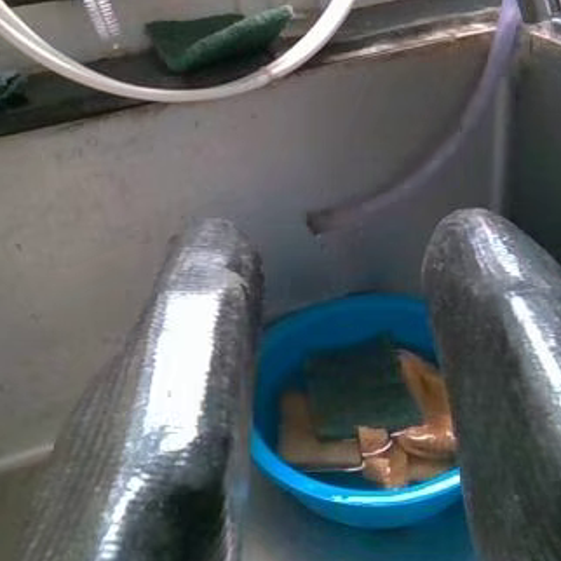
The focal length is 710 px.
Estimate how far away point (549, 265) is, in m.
0.079
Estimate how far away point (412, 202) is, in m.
0.446
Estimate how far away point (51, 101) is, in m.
0.361
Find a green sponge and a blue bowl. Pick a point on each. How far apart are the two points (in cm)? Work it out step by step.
Green sponge: pixel (190, 46), depth ≈ 38.2 cm
Blue bowl: pixel (345, 321), depth ≈ 43.6 cm
Offset in the image plane ≈ 18.0 cm
Depth offset = 43.6 - 38.2 = 5.4 cm
Total distance = √(offset in the image plane² + depth offset²) = √(18.0² + 5.4²) = 18.8 cm
